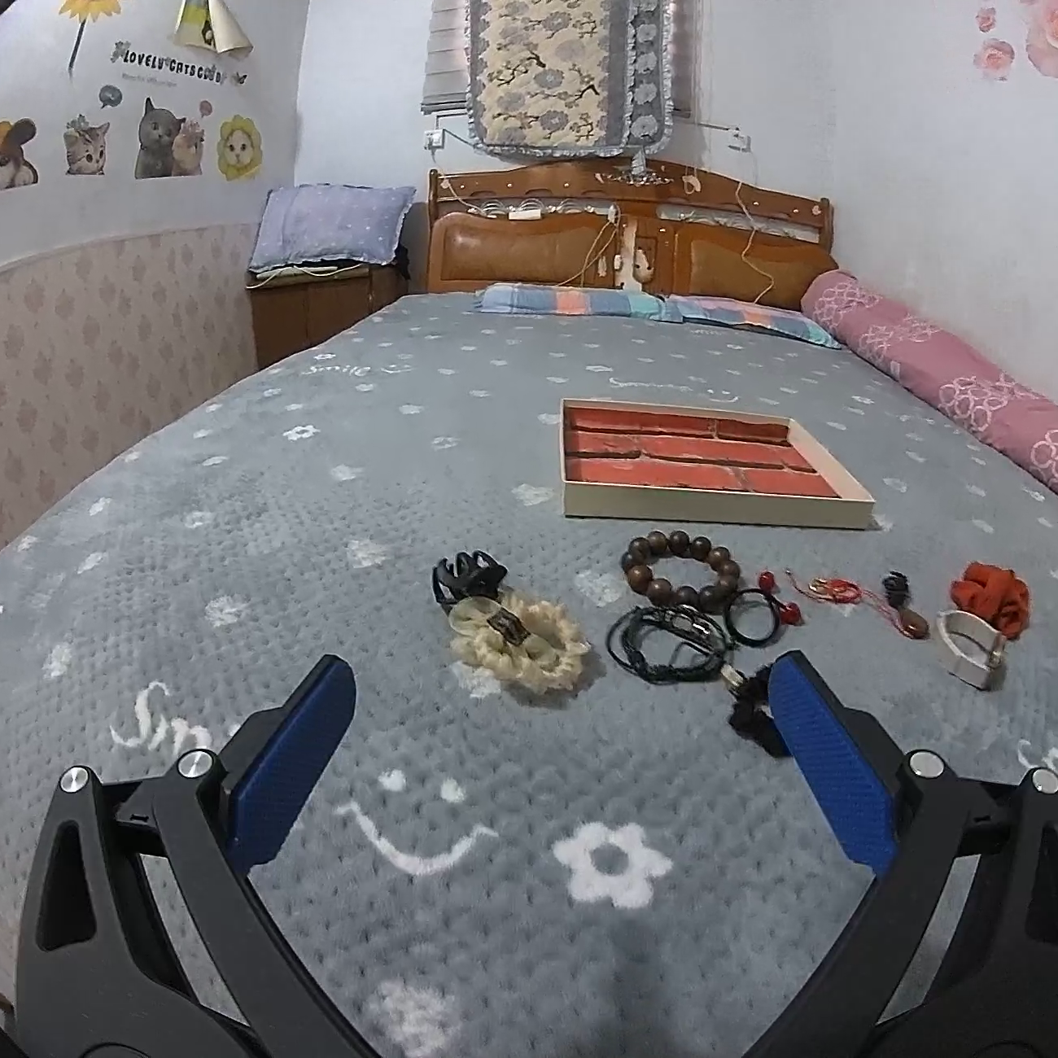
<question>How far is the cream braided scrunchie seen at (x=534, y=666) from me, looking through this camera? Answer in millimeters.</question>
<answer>272mm.</answer>
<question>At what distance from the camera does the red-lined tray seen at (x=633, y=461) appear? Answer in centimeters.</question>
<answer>57.1cm.</answer>
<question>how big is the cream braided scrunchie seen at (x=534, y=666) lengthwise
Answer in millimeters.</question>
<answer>89mm.</answer>
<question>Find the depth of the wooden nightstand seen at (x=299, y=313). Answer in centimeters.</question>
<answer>173.4cm.</answer>
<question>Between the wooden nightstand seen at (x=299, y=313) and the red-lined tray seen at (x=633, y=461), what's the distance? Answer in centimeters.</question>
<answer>180.3cm.</answer>
